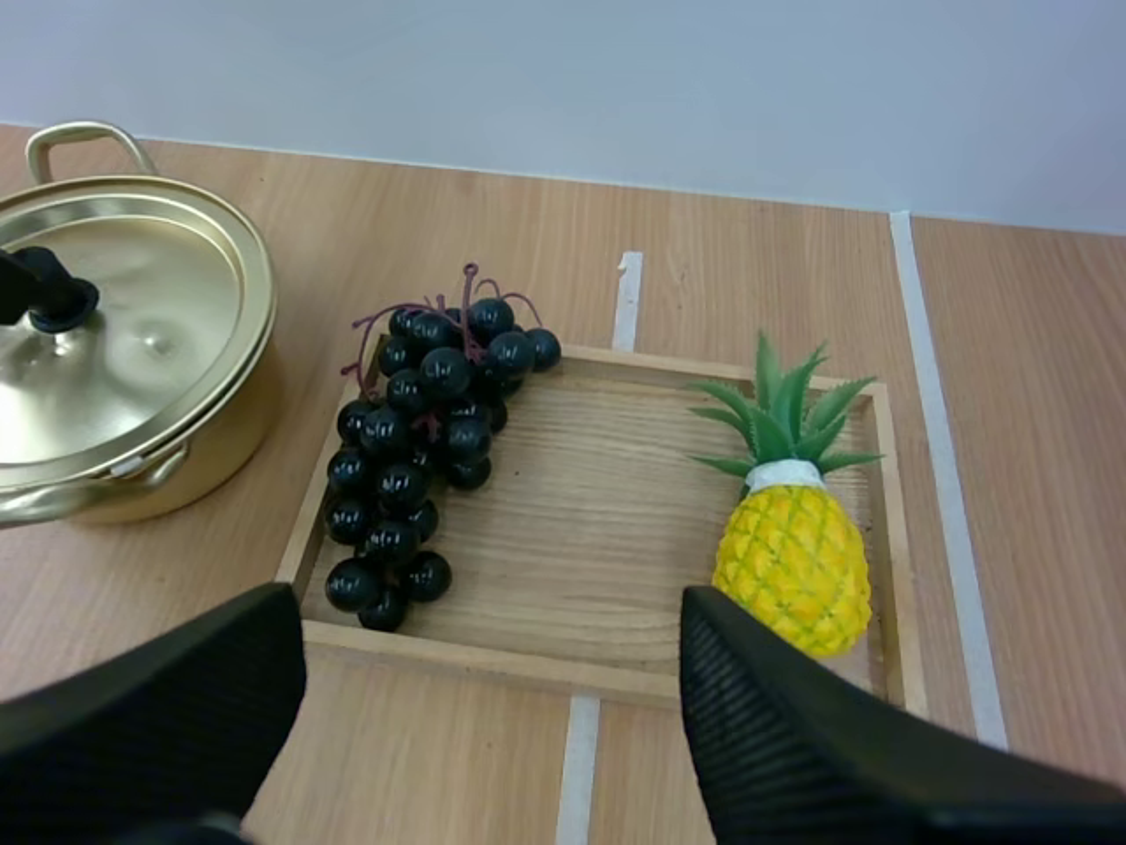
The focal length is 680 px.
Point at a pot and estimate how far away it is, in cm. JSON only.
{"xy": [143, 379], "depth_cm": 26.9}
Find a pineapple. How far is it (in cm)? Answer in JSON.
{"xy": [792, 564], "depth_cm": 24.1}
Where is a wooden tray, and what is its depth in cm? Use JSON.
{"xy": [576, 550], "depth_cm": 30.3}
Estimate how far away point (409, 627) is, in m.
0.284
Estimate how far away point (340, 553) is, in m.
0.299
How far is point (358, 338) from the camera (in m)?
0.371
